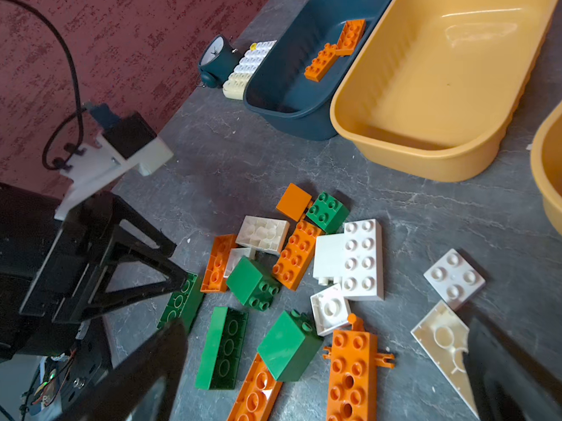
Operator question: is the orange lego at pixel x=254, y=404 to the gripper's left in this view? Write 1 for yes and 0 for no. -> 1
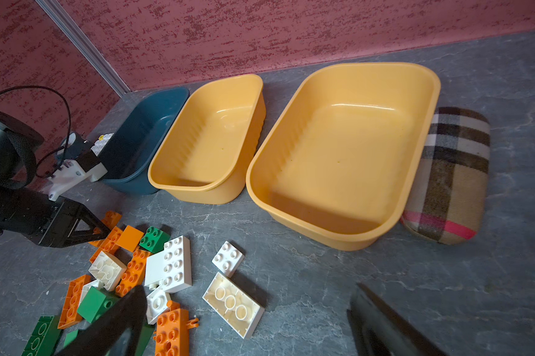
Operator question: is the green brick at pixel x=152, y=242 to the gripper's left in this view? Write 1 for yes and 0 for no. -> 1
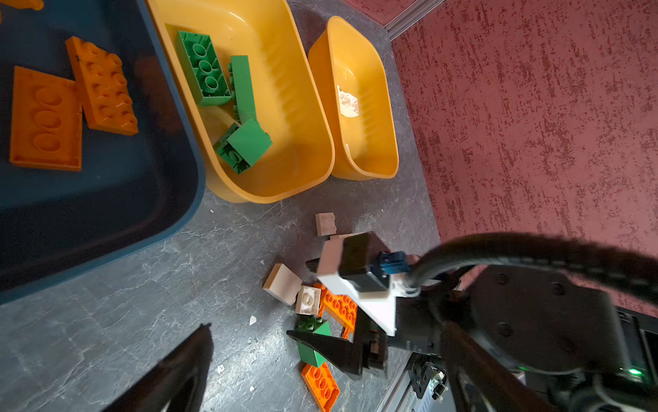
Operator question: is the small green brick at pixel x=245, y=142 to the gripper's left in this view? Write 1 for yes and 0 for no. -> 1
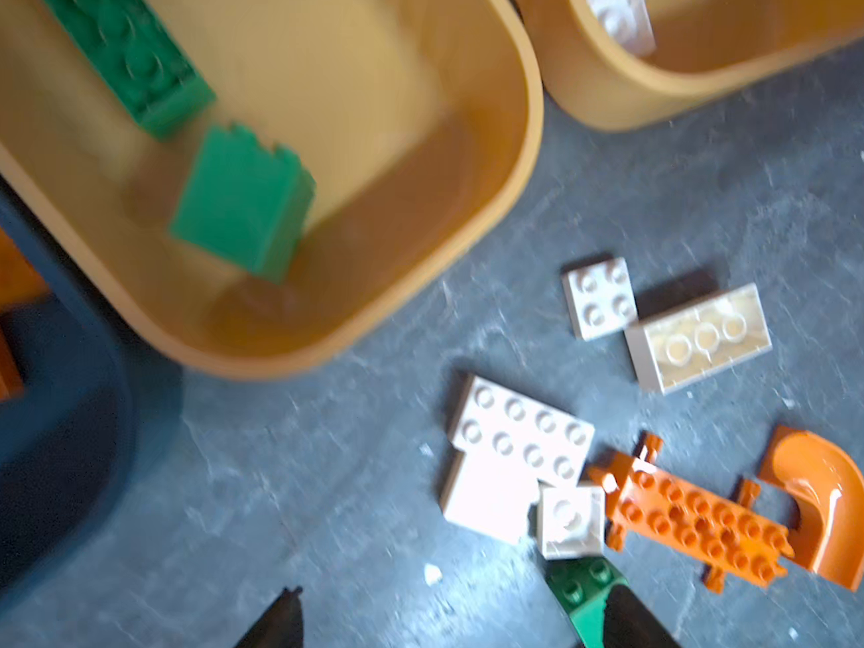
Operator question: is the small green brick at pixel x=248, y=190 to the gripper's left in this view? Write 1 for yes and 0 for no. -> 1
